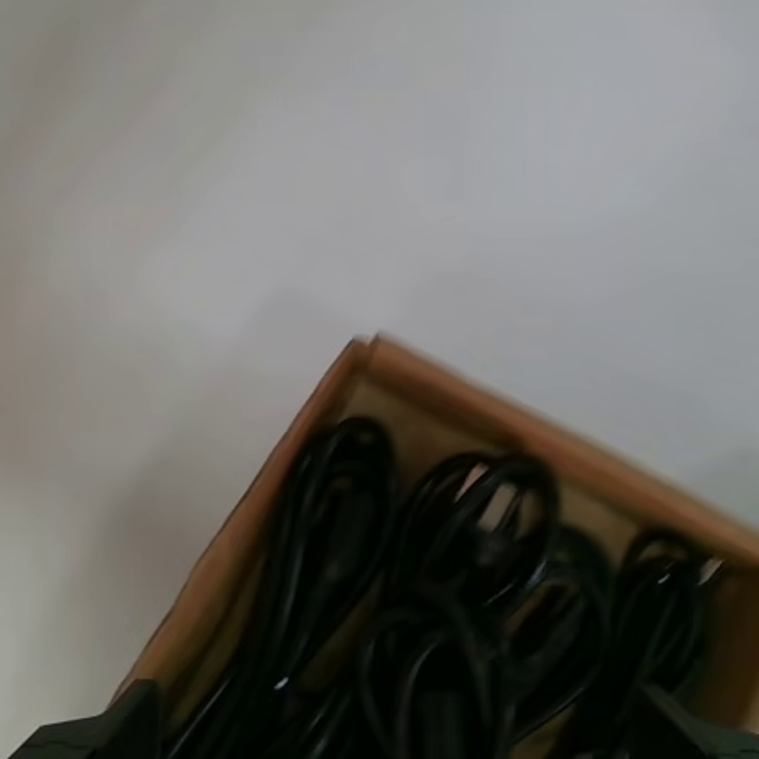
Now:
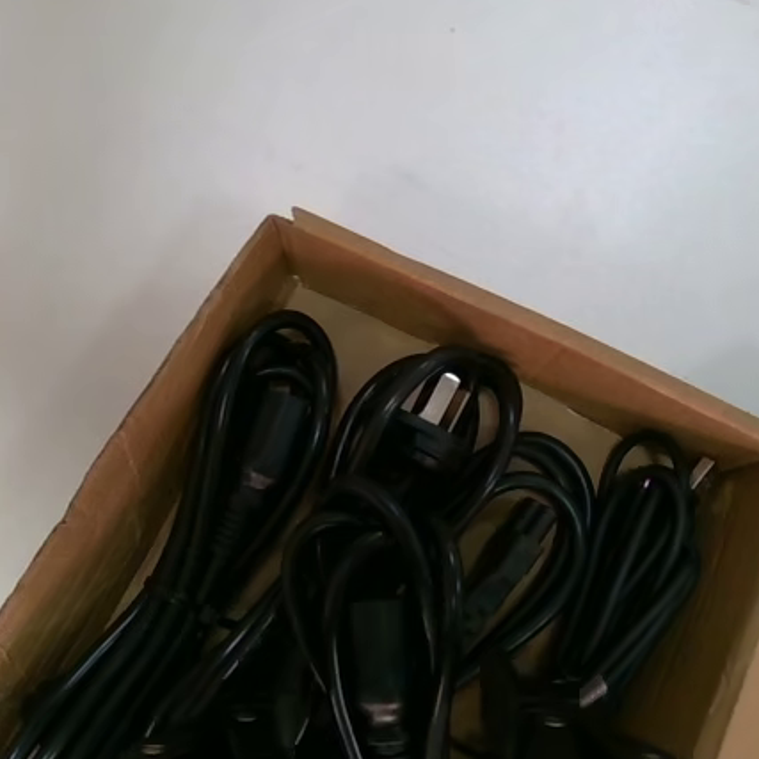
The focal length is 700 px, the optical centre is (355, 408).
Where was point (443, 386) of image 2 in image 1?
[499, 497]
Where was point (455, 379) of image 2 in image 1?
[509, 491]
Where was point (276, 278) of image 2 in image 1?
[348, 382]
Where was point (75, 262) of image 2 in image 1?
[161, 352]
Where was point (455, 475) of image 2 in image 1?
[505, 569]
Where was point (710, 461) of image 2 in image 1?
[719, 559]
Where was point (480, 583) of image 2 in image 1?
[521, 661]
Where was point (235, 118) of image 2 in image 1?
[308, 223]
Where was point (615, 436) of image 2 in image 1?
[636, 527]
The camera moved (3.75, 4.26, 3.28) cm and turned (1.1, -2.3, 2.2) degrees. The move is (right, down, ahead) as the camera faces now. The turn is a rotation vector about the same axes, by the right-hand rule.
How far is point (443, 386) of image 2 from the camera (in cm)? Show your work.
In image 1: (499, 497)
Lens distortion: small
Corrected for the turn = (499, 497) rotated by (-1.1, 2.3, -2.2) degrees = (533, 505)
Shift in y = 505 - 386 = 119 px
Pixels from centre = 505 - 408 = 97 px
Depth = (focal length * move down - pixels from centre * move ahead) / shift = (700 * 4.26 - 97 * 3.28) / 119 = (2982 - 318.16) / 119 = 2663.84 / 119 = 22.4 cm
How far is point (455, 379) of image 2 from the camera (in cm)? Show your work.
In image 1: (509, 491)
Lens distortion: small
Corrected for the turn = (509, 491) rotated by (-1.1, 2.3, -2.2) degrees = (543, 499)
Shift in y = 499 - 379 = 120 px
Pixels from centre = 499 - 408 = 91 px
Depth = (focal length * move down - pixels from centre * move ahead) / shift = (700 * 4.26 - 91 * 3.28) / 120 = (2982 - 298.48) / 120 = 2683.52 / 120 = 22.4 cm
